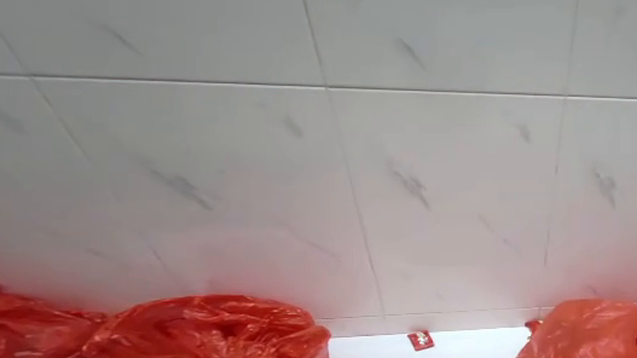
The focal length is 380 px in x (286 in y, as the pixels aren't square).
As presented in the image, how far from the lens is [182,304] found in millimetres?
589

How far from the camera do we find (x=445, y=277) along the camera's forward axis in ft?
1.801

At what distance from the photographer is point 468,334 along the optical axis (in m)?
0.578

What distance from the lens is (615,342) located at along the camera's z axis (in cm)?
28.7

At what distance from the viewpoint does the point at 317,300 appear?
2.026 ft

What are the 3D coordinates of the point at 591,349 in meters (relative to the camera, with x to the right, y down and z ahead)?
(0.253, 0.218, 0.294)

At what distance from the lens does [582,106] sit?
1.360ft

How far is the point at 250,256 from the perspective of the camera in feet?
1.966

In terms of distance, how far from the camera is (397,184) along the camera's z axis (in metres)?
0.506

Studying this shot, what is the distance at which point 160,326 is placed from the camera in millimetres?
616
